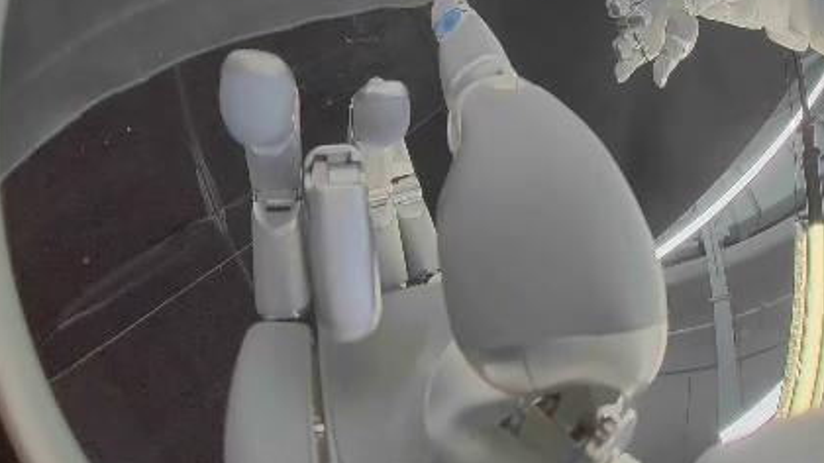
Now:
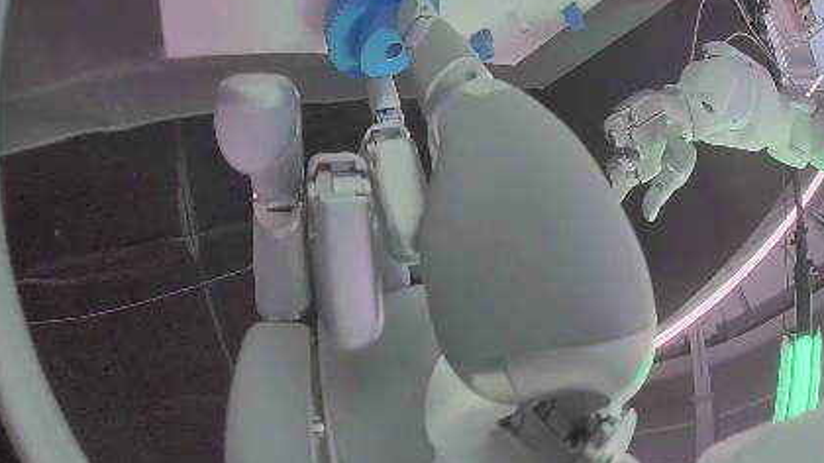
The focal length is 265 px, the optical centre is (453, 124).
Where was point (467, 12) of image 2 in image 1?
out of view
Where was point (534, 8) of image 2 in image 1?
out of view
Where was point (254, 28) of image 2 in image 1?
out of view
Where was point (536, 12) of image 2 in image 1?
out of view
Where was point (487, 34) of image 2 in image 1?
out of view
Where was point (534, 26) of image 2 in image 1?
out of view
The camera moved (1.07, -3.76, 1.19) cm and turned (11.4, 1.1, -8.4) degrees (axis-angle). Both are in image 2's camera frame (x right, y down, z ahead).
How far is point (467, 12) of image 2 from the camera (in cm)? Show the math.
Same point in image 1: out of view, so can't triangulate
Depth by eye ≈ 20.4 cm
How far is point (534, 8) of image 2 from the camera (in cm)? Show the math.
Same point in image 1: out of view, so can't triangulate
Depth by eye ≈ 25.0 cm
